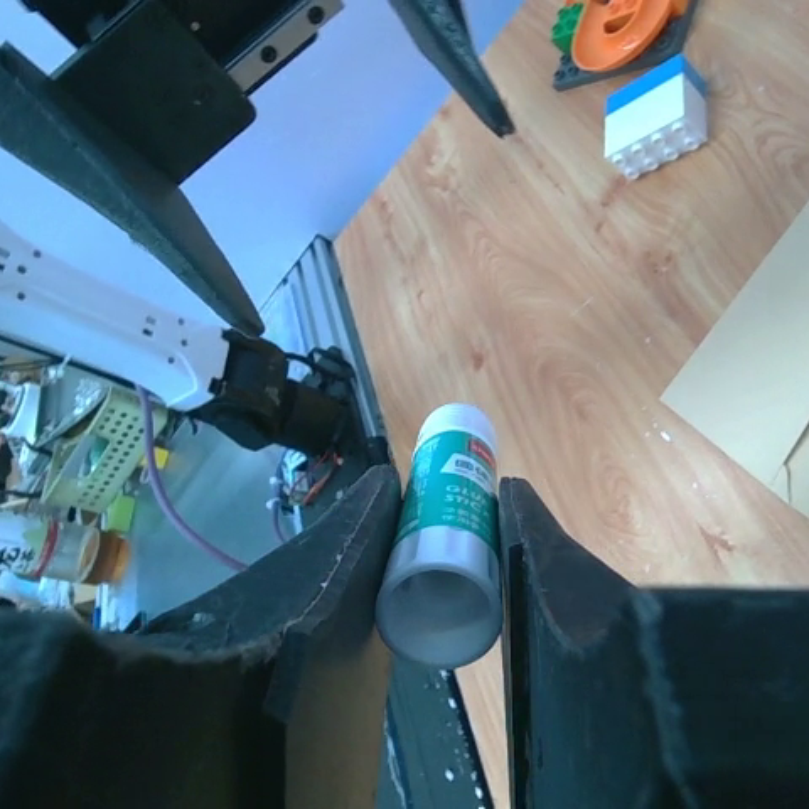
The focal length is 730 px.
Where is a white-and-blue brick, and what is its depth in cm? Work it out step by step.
Pixel: (656, 108)
Opposite edges: (606, 149), (705, 89)
Apparent size = √((705 - 606)² + (149 - 89)²) = 116 px
Real size ≈ 7.8 cm
Distance from the camera = focal length × real size / apparent size = 730 × 7.8 / 116 = 49.1 cm
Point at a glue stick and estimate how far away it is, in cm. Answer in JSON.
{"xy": [439, 602], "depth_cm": 11.1}
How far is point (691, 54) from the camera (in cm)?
53.4
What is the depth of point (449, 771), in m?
0.464
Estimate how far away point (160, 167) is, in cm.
23.5
